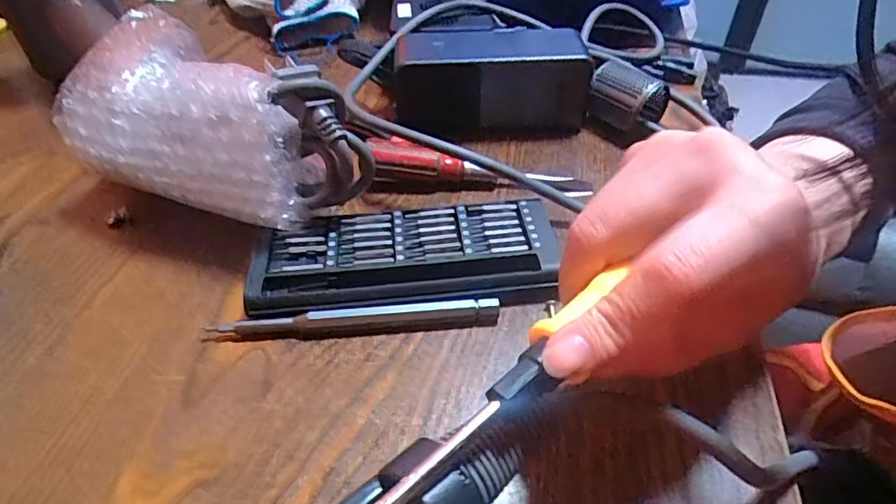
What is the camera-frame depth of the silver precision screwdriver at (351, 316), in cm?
26.0
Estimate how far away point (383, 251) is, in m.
0.28
